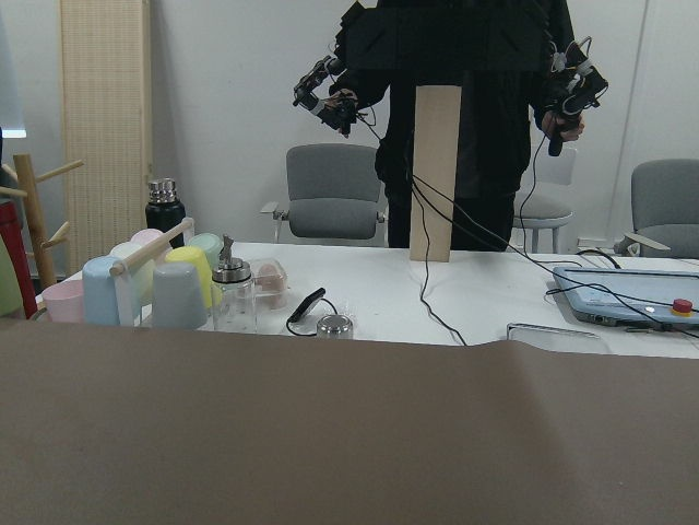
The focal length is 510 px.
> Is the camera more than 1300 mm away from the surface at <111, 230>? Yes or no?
yes
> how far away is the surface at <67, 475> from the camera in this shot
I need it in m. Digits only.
0.405
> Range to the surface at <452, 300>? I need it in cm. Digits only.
99.9
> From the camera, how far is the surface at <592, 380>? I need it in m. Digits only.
0.542
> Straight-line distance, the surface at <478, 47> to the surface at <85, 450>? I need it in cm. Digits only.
98.2
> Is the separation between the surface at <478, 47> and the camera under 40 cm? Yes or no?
no
